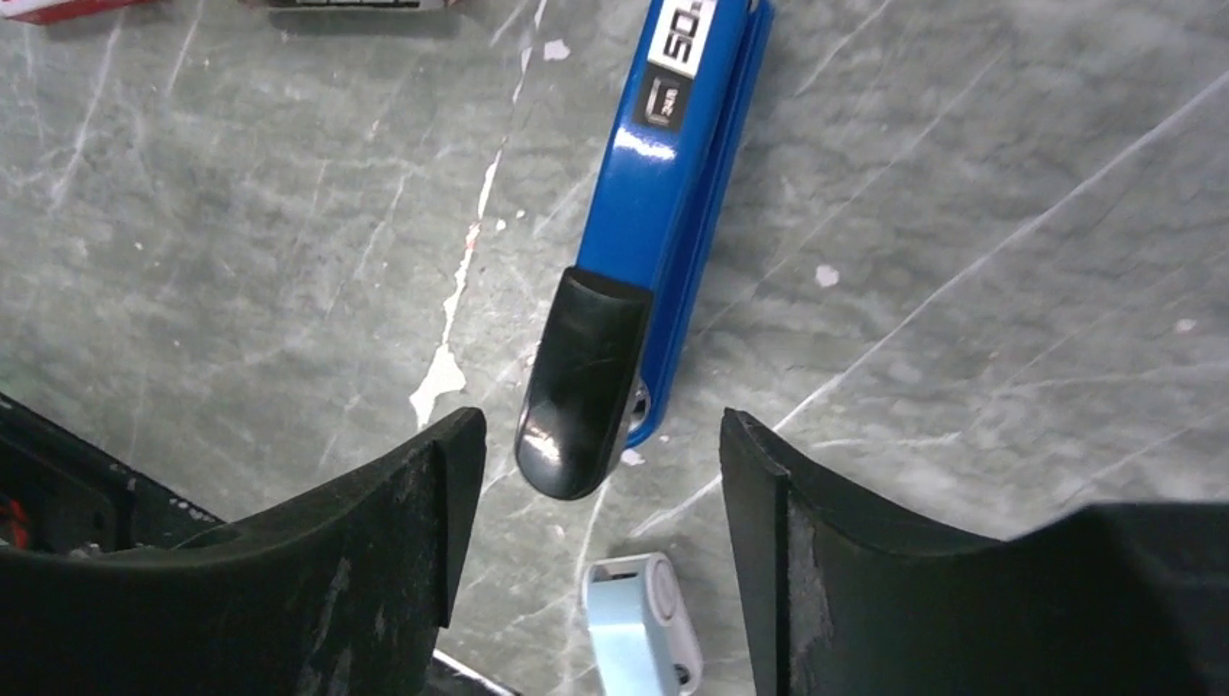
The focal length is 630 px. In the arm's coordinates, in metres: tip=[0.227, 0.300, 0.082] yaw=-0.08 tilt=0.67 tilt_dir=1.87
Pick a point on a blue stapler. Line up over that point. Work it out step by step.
Blue stapler: pixel (625, 296)
Where the gripper would land: (623, 400)
Offset right in the picture ~ 0.000 m
Offset up in the picture ~ 0.028 m
Picture right, in the arm's axes = (cos(yaw), sin(yaw)) = (cos(-0.08), sin(-0.08)) = (0.997, -0.080)
Picture up, in the arm's axes = (-sin(yaw), cos(yaw)) = (0.080, 0.997)
Move = offset right * picture right + offset up * picture up = 0.000 * (0.997, -0.080) + 0.028 * (0.080, 0.997) = (0.002, 0.028) m
New position = tip + move = (0.227, 0.300) + (0.002, 0.028) = (0.229, 0.328) m
Length of the move = sqrt(0.002**2 + 0.028**2) = 0.028 m
Lined up already (within 0.02 m)? 0.028 >= 0.02, so no
